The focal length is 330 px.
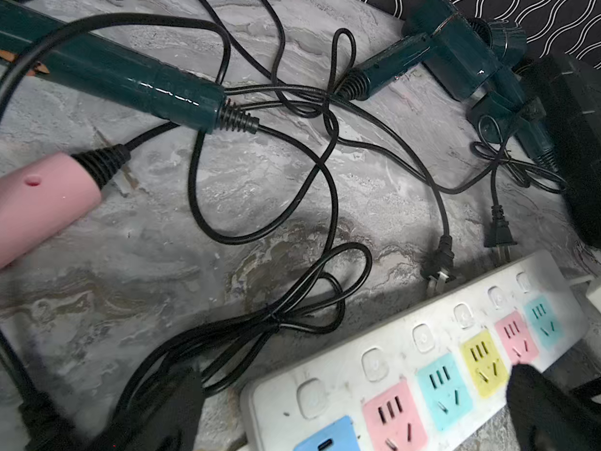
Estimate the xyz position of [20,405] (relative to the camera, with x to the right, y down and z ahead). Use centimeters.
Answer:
(-11.6, 7.1, 16.7)

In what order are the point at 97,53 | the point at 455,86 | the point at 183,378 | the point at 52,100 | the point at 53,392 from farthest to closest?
the point at 455,86 → the point at 52,100 → the point at 97,53 → the point at 53,392 → the point at 183,378

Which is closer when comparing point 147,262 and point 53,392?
point 53,392

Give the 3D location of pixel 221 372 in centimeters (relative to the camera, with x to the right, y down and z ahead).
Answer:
(-4.2, 7.6, 20.0)

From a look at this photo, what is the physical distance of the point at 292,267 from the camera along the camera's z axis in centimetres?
23.7

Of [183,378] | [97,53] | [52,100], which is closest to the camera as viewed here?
[183,378]

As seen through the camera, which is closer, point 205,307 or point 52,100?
point 205,307

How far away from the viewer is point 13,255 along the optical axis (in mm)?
180

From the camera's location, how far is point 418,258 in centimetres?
27.3

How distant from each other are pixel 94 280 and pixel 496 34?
47.6 centimetres

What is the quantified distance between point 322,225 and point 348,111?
0.125 metres

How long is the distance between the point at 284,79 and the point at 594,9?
536 mm

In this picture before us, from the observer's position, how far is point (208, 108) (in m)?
0.221

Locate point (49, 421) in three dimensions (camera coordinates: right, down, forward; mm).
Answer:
(-103, 77, 165)

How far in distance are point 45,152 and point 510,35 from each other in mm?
504

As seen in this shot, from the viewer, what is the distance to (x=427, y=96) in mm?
372

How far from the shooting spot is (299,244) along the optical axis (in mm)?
245

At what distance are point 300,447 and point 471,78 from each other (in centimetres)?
37.8

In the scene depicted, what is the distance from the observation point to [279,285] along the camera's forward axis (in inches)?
9.05

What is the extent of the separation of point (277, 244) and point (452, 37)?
0.311 metres

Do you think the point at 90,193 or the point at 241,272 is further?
the point at 241,272

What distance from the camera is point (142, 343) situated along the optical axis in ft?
0.644

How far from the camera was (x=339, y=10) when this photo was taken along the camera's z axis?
0.382 metres
